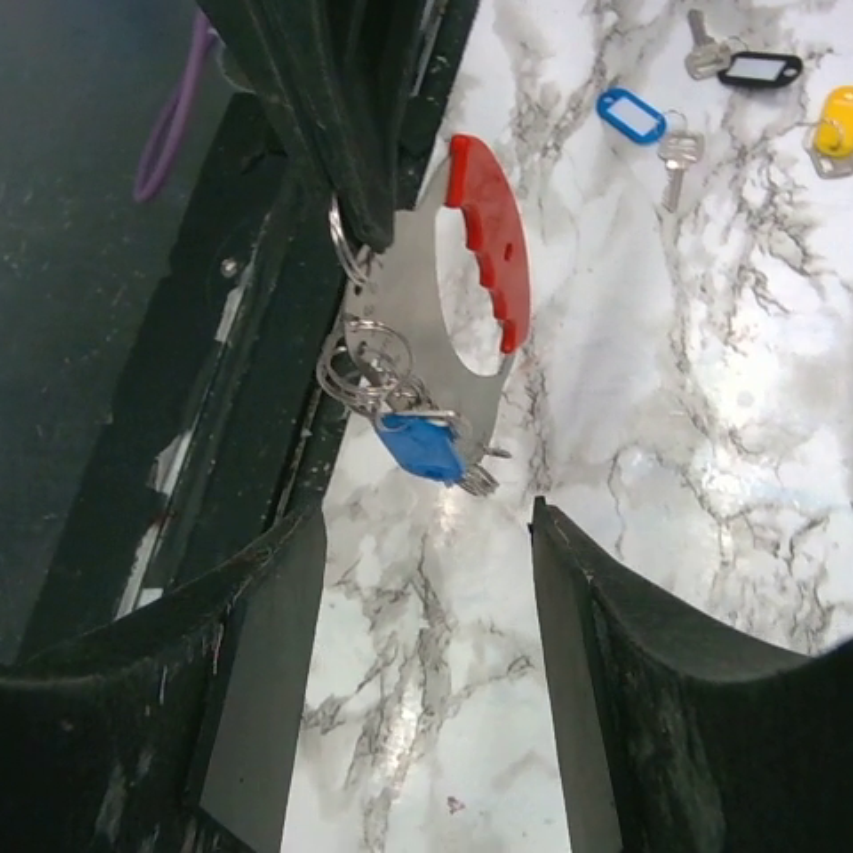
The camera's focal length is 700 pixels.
Q1. Suppose someone nudged the thin silvery key at pixel x=683, y=146 farther from the gripper. In the camera's view, would it shift right or left?
A1. right

Q2. Suppose a cable pulls the blue tag at pixel x=422, y=445 and the thin silvery key at pixel x=683, y=146 toward the lens at the same speed. Does the blue tag at pixel x=422, y=445 arrive first?
A2. yes

Q3. If this photo were flipped horizontally, would the thin silvery key at pixel x=683, y=146 appear on the right or left side of the gripper?
A3. left

Q4. To bring the camera into contact with one of the blue tag at pixel x=422, y=445 or the thin silvery key at pixel x=683, y=146, which needs more travel?
A4. the thin silvery key

